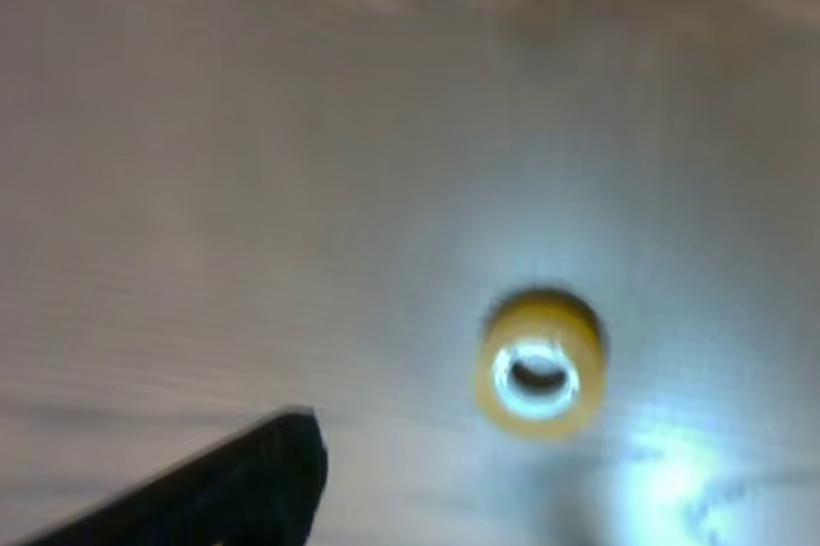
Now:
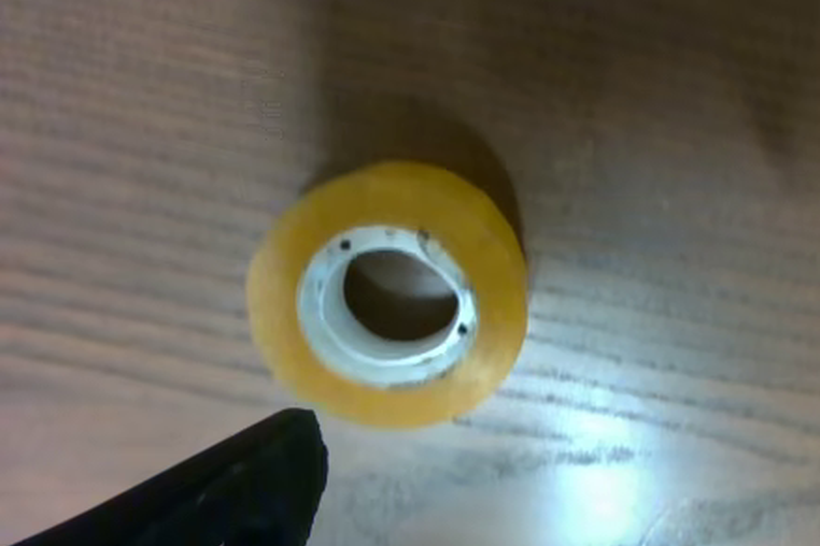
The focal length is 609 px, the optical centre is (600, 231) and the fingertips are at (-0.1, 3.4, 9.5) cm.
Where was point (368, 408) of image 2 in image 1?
[526, 431]
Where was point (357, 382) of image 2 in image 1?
[520, 418]
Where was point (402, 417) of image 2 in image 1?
[541, 435]
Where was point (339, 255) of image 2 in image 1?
[509, 355]
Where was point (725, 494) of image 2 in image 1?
[724, 476]
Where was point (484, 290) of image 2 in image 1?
[582, 373]
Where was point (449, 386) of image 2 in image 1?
[566, 419]
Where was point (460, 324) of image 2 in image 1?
[571, 389]
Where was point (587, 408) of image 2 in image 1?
[639, 430]
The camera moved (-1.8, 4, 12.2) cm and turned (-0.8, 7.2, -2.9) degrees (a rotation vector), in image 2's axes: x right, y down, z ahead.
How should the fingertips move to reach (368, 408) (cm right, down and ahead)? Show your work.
Same point in image 1: (526, 431)
Lens distortion: small
With the camera's turn undone = (526, 431) rotated by (0.8, -7.2, 2.9) degrees = (437, 420)
Disparity in x = 437 - 368 = 69 px
Pixels from centre = 437 - 600 = -163 px
Depth = (focal length × move right - pixels from centre × move ahead) / disparity = (609 × (-1.8) - (-163) × 12.2) / 69 = (-1096.2 - (-1988.6)) / 69 = 892.4 / 69 = 12.9 cm
Right of the camera = (x - centre x) × depth / focal length = (368 - 600) × 12.9 / 609 = -4.9 cm
Down from the camera = (y - centre y) × depth / focal length = (408 - 231) × 12.9 / 609 = 3.7 cm
From the fingertips = (right, down, depth) - fingertips = (-4.9, 3.7, 12.9) - (-0.1, 3.4, 9.5) = (-4.8, 0.3, 3.4) cm
Would the fingertips close on that exact spot? no
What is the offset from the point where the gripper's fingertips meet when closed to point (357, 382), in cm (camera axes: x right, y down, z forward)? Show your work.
Same point in image 1: (520, 418)
Lens distortion: small
With the camera's turn undone = (520, 418) rotated by (0.8, -7.2, 2.9) degrees = (431, 407)
Disparity in x = 431 - 357 = 74 px
Pixels from centre = 431 - 600 = -169 px
Depth = (focal length × move right - pixels from centre × move ahead) / disparity = (609 × (-1.8) - (-169) × 12.2) / 74 = (-1096.2 - (-2061.8)) / 74 = 965.6 / 74 = 13.0 cm
Right of the camera = (x - centre x) × depth / focal length = (357 - 600) × 13.0 / 609 = -5.2 cm
Down from the camera = (y - centre y) × depth / focal length = (382 - 231) × 13.0 / 609 = 3.2 cm
From the fingertips = (right, down, depth) - fingertips = (-5.2, 3.2, 13.0) - (-0.1, 3.4, 9.5) = (-5.1, -0.2, 3.5) cm
Would the fingertips close on that exact spot? no
